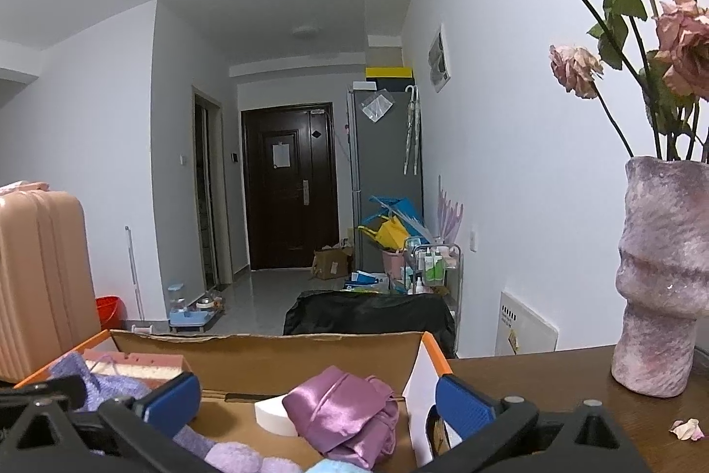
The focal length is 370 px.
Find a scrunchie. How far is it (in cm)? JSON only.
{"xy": [346, 415], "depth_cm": 19.6}
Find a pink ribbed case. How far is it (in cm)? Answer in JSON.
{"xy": [10, 285], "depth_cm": 28.8}
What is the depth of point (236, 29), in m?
2.895
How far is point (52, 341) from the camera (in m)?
0.339
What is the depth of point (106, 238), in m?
2.511
